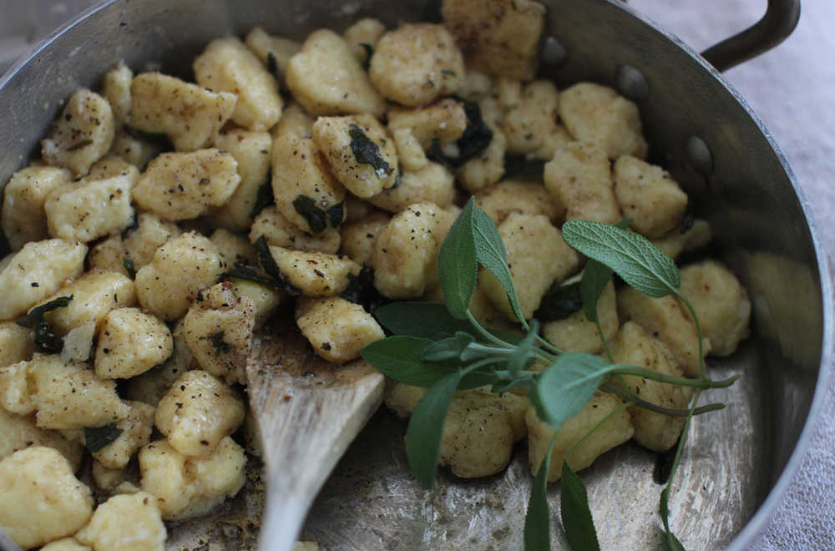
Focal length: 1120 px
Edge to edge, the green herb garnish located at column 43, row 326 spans 1.3 cm.
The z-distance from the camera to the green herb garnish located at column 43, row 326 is 30.7 cm.
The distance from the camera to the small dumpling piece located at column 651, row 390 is 32.0 cm.
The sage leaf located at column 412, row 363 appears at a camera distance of 29.7 cm.
